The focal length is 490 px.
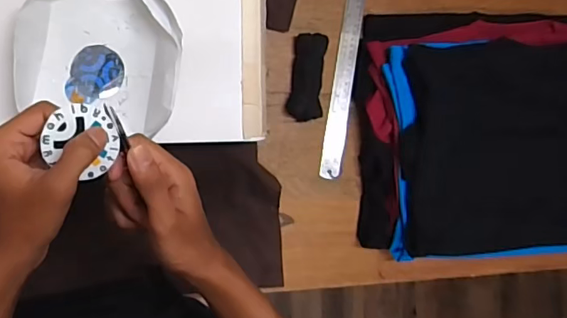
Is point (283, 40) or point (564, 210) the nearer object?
point (283, 40)

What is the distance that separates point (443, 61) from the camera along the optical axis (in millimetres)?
784

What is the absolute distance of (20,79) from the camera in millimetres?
472

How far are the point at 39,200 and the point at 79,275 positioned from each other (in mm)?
418

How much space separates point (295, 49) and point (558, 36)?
0.427 m

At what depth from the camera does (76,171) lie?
0.318 m

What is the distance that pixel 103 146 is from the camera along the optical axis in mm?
346

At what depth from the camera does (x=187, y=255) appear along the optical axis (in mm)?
379

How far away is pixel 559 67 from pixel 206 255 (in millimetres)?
759

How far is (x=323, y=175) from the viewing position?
0.792 metres

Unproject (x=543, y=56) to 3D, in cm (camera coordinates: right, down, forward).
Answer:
(40.4, -16.6, 89.0)

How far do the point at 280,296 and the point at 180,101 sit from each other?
3.779 ft

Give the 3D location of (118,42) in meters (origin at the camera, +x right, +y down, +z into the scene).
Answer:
(-0.184, -0.129, 0.517)

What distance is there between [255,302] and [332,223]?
0.399 meters

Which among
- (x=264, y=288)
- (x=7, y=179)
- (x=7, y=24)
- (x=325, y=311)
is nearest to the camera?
(x=7, y=179)

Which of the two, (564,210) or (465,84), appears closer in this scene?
(465,84)

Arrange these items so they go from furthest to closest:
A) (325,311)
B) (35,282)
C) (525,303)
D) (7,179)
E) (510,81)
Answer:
1. (525,303)
2. (325,311)
3. (510,81)
4. (35,282)
5. (7,179)

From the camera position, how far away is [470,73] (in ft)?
2.706

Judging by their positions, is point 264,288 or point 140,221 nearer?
point 140,221

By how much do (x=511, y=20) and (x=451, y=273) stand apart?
413mm

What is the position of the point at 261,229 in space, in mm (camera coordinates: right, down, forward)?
(-39, 105, 740)

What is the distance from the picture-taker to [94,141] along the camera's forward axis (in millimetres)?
331

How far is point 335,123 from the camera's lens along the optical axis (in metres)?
0.794
